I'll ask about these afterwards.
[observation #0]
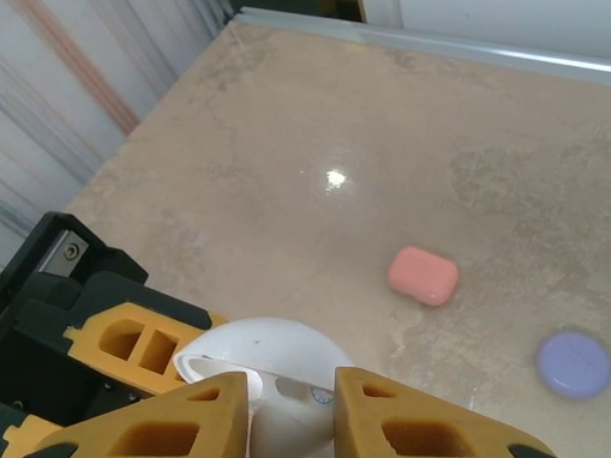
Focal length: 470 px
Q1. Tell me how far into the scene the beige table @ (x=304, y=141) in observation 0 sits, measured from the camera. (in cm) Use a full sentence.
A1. Relative to the camera, the beige table @ (x=304, y=141) in observation 0 sits at a depth of 58.2 cm.

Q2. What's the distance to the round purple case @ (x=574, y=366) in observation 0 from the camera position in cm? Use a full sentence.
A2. From the lens, the round purple case @ (x=574, y=366) in observation 0 is about 35.7 cm away.

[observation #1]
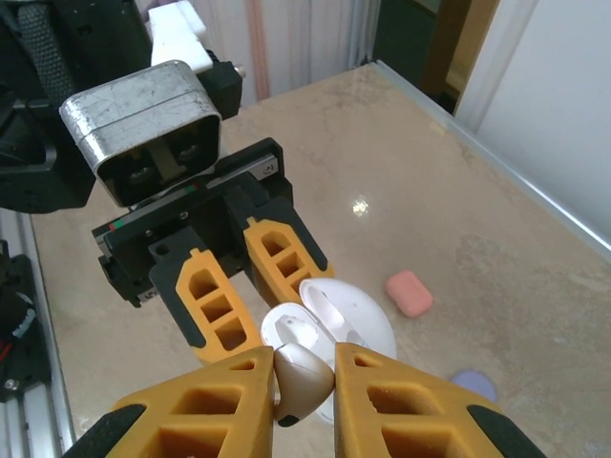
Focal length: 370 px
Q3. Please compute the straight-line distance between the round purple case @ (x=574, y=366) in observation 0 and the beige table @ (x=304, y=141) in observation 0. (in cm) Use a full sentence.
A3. From the round purple case @ (x=574, y=366) in observation 0 to the beige table @ (x=304, y=141) in observation 0 it is 37.1 cm.

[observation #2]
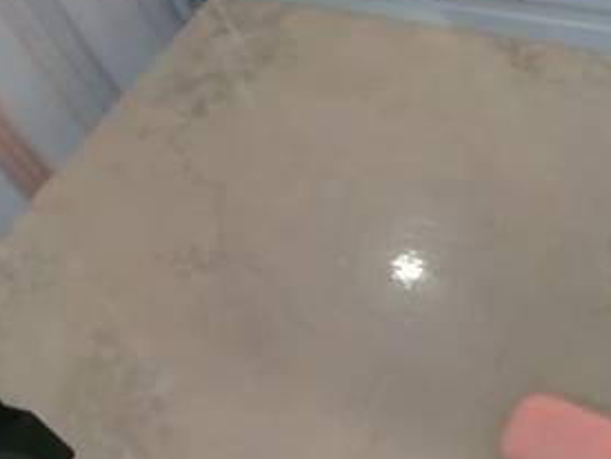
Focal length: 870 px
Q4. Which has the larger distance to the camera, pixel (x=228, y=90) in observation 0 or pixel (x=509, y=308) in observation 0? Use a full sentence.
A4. Depth comparison of pixel (x=228, y=90) in observation 0 and pixel (x=509, y=308) in observation 0: the farther is pixel (x=228, y=90) in observation 0.

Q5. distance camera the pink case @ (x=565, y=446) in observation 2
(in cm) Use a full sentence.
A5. The camera is separated from the pink case @ (x=565, y=446) in observation 2 by 42.3 cm.

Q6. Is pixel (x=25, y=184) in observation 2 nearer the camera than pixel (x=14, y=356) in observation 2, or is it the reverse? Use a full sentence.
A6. Of pixel (x=25, y=184) in observation 2 and pixel (x=14, y=356) in observation 2, the one in front from the camera's view is pixel (x=14, y=356) in observation 2.

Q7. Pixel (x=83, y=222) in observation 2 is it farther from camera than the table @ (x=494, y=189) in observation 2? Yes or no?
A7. yes

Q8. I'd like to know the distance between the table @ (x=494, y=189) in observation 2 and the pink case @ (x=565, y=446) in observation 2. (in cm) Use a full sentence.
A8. The 3D distance between the table @ (x=494, y=189) in observation 2 and the pink case @ (x=565, y=446) in observation 2 comes to 19.9 cm.

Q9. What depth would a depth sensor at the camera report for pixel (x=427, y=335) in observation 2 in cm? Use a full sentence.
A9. Looking through the camera, pixel (x=427, y=335) in observation 2 is about 51.6 cm away.

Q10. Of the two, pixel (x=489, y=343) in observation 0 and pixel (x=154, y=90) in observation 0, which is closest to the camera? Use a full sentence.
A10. Of pixel (x=489, y=343) in observation 0 and pixel (x=154, y=90) in observation 0, the camera is closer to pixel (x=489, y=343) in observation 0.

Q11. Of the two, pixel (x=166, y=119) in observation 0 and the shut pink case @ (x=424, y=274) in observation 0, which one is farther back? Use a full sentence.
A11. When pixel (x=166, y=119) in observation 0 and the shut pink case @ (x=424, y=274) in observation 0 are compared by camera distance, the farther is pixel (x=166, y=119) in observation 0.

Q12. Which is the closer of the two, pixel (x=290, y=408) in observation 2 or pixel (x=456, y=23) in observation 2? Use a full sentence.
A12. Measured from the camera, the closer of pixel (x=290, y=408) in observation 2 and pixel (x=456, y=23) in observation 2 is pixel (x=290, y=408) in observation 2.

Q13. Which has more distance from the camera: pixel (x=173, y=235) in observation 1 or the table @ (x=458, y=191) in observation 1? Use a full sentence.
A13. Between the table @ (x=458, y=191) in observation 1 and pixel (x=173, y=235) in observation 1, the object deeper in the scene is the table @ (x=458, y=191) in observation 1.

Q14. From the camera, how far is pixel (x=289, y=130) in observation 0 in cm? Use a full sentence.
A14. Along the camera's viewing axis, pixel (x=289, y=130) in observation 0 is 59.9 cm out.

